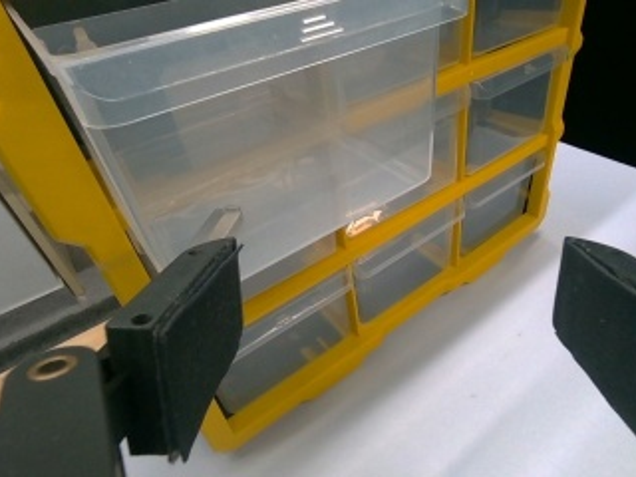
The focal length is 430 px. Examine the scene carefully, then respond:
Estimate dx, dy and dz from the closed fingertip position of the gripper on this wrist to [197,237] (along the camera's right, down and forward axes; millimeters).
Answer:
(-56, -8, 23)

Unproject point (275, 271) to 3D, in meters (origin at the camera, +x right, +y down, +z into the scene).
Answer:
(-0.026, 0.021, 0.276)

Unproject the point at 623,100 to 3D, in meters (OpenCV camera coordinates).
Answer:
(0.684, -0.311, 0.907)

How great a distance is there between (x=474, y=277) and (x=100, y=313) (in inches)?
50.20

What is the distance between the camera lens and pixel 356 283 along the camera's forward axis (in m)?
0.331

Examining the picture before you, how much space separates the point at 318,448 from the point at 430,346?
125mm

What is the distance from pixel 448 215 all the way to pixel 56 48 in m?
0.280

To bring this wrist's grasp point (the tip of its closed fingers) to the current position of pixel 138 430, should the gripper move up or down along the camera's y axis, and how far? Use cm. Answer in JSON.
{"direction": "down", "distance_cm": 2.2}

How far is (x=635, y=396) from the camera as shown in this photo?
0.070m

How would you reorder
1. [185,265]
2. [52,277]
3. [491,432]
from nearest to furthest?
[185,265], [491,432], [52,277]

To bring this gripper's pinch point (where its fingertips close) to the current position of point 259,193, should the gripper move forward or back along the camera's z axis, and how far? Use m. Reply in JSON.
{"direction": "forward", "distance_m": 0.029}

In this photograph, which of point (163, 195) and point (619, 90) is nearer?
point (163, 195)

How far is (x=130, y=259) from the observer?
20.5cm

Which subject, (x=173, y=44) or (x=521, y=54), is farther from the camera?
(x=521, y=54)

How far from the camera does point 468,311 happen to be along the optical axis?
15.40 inches

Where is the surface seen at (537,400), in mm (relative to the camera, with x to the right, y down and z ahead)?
(167, 124, 314)

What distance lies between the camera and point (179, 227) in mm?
133

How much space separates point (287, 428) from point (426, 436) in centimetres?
10.5

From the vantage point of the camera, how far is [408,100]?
15.5cm

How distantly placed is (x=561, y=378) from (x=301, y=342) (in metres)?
0.207

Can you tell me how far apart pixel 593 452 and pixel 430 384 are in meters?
0.120

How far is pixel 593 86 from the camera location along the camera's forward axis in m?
0.954

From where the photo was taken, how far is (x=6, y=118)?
15.6cm

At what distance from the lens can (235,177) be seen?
134mm

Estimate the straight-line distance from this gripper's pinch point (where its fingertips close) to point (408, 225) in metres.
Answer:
0.221

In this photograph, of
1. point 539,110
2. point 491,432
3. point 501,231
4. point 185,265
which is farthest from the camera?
point 501,231
